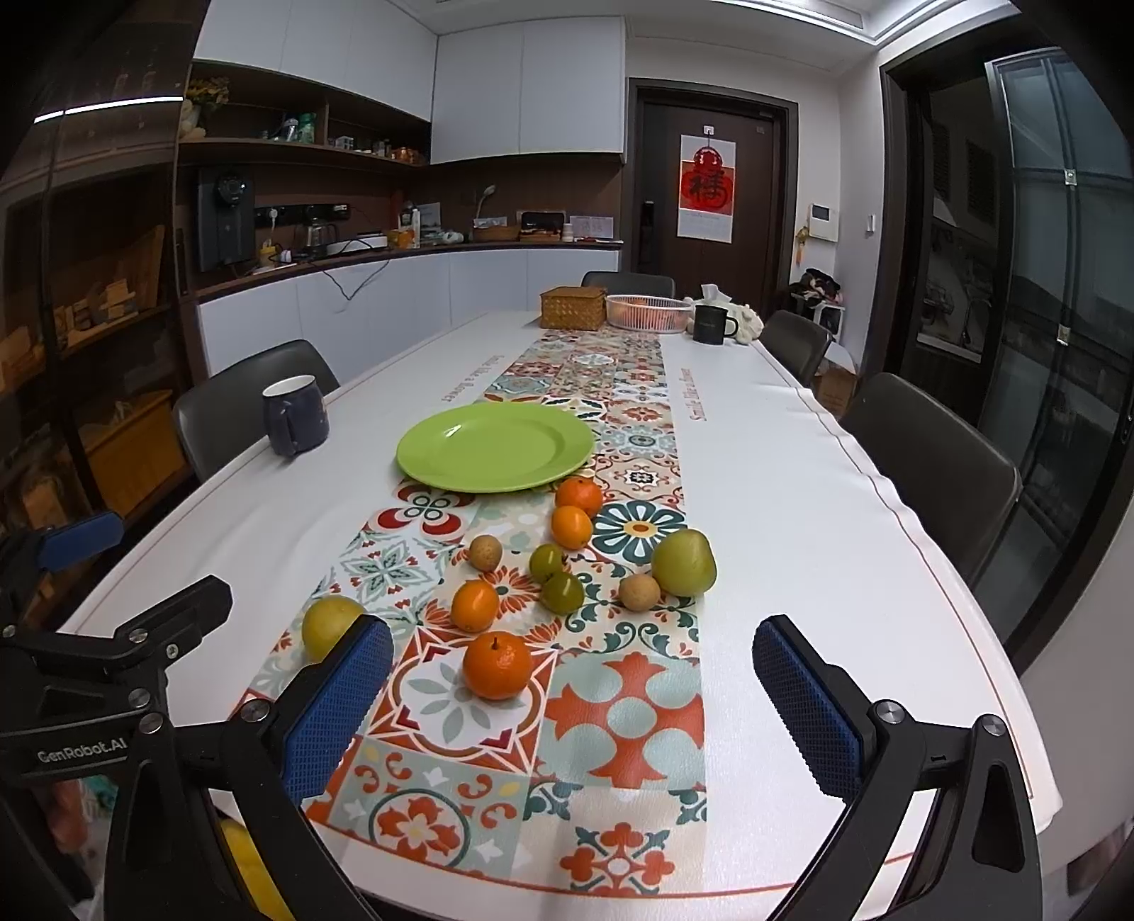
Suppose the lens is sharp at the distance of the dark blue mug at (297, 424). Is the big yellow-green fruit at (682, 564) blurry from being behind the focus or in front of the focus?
in front of the focus
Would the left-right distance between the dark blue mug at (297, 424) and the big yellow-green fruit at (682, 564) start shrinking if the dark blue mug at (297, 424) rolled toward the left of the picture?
no
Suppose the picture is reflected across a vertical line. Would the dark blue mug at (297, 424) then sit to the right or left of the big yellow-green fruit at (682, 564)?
right
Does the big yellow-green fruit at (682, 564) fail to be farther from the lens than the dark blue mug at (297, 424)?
yes
